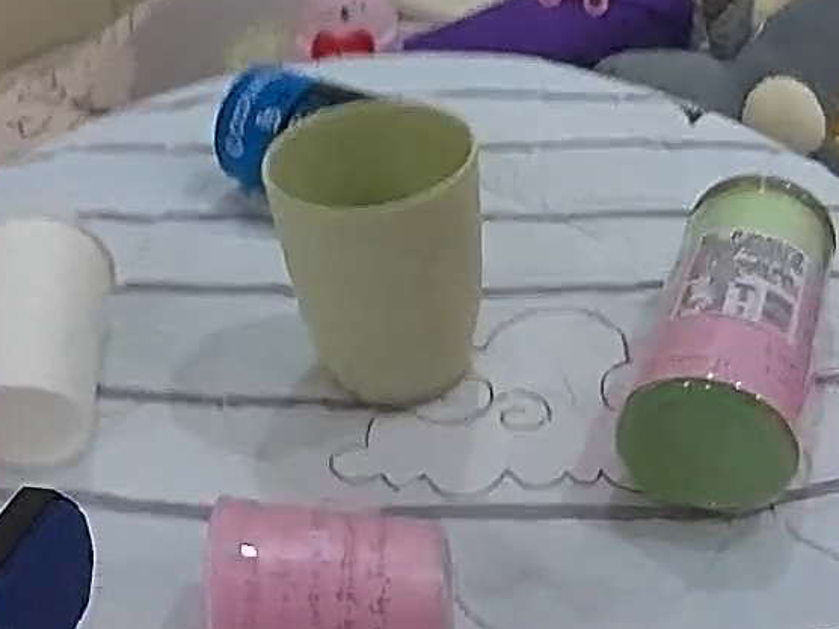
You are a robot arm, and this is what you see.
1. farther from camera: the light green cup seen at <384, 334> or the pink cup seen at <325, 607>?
the light green cup
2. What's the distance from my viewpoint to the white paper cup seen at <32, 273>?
34.2 cm
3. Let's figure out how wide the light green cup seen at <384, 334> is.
7.0 cm
